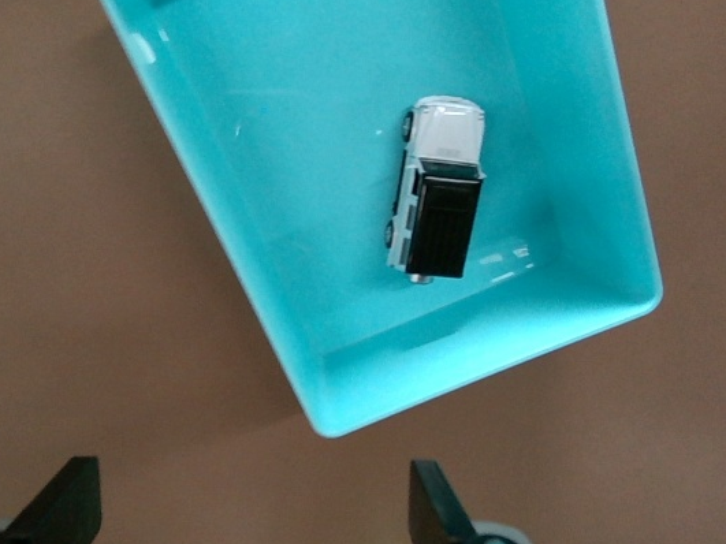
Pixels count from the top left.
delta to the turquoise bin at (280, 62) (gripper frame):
right 4 mm, up 186 mm, forward 227 mm
